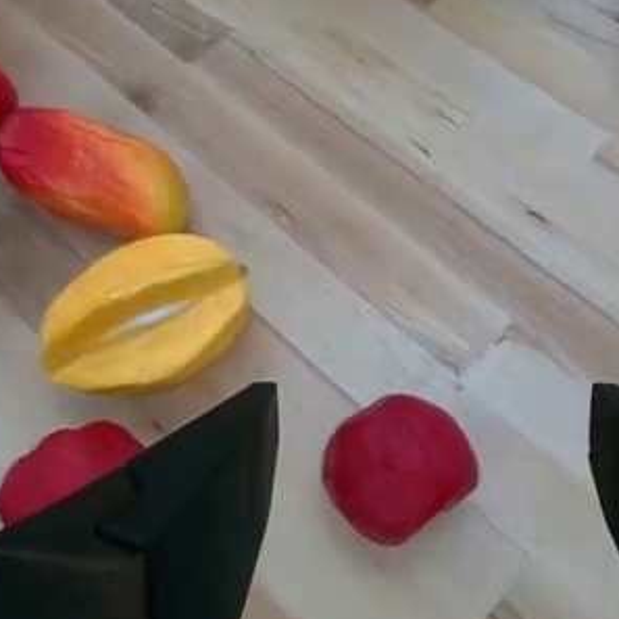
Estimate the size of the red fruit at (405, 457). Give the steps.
Actual size ≈ 6.0 cm
Edge pixels: (338, 507), (454, 423)
Size in the image = √((454 − 338)² + (507 − 423)²) = 143 px
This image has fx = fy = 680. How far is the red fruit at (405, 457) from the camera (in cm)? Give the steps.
Distance = focal length × actual size ÷ size in the image = 680 × 6.0 ÷ 143 = 28.5 cm
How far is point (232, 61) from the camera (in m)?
0.434
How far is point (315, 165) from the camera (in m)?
0.400
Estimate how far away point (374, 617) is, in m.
0.303
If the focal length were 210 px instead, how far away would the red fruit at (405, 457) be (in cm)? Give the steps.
Distance = focal length × actual size ÷ size in the image = 210 × 6.0 ÷ 143 = 8.8 cm
